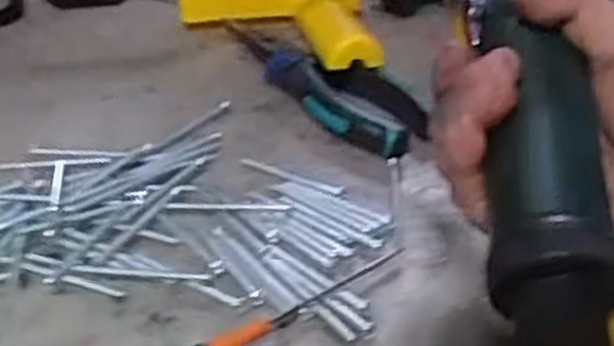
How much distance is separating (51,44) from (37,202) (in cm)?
17.3

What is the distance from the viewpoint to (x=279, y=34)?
510 mm

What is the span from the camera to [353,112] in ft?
1.40

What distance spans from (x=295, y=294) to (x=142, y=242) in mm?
74

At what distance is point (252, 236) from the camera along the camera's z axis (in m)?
0.36

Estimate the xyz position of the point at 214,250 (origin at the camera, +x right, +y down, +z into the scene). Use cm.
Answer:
(-4.0, 3.3, 35.1)

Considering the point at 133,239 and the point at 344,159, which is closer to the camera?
the point at 133,239

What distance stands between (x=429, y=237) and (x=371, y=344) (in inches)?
2.85

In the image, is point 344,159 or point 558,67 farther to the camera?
point 344,159

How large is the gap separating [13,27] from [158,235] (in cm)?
21.5

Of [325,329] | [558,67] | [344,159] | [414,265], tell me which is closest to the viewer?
[558,67]

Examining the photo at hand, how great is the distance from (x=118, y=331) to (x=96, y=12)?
297 millimetres

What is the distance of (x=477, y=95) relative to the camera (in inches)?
11.11

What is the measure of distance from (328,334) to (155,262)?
0.08m

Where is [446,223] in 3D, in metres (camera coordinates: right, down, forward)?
(0.065, 0.023, 0.379)

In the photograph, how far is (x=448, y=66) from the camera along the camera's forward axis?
0.31m

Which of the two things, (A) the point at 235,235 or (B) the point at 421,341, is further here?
(A) the point at 235,235

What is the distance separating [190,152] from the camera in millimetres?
417

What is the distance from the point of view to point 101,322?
325 millimetres

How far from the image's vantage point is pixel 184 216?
0.38 m

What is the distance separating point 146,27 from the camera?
570 mm

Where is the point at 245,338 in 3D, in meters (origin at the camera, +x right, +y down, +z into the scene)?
(-0.023, 0.063, 0.311)

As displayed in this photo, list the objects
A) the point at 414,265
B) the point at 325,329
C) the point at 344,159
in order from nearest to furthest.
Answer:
the point at 325,329, the point at 414,265, the point at 344,159
